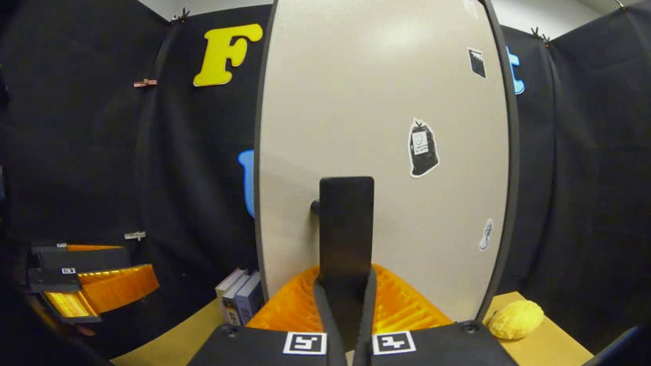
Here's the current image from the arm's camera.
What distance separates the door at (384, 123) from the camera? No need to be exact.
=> 18 cm
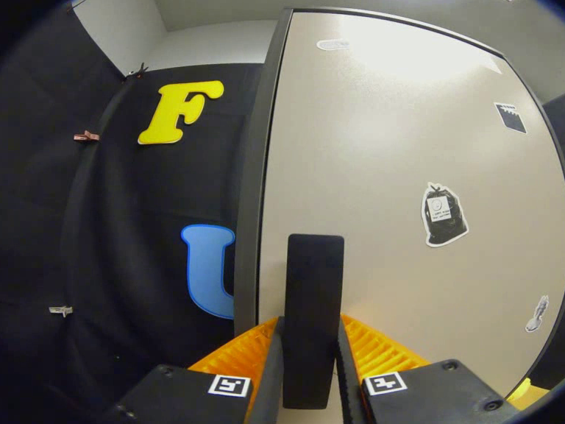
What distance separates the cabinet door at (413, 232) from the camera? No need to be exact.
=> 15 cm
